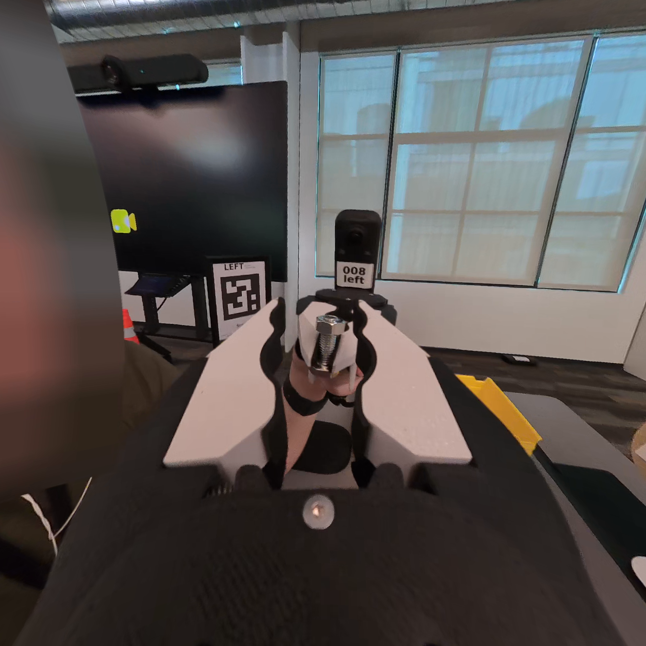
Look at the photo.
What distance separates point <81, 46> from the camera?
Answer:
241.6 centimetres
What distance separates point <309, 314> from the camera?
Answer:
21.5 centimetres
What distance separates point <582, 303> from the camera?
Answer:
266.5 centimetres
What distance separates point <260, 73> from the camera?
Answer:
236.4 centimetres
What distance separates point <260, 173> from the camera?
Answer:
142.2 centimetres
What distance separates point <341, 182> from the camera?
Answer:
280.7 centimetres
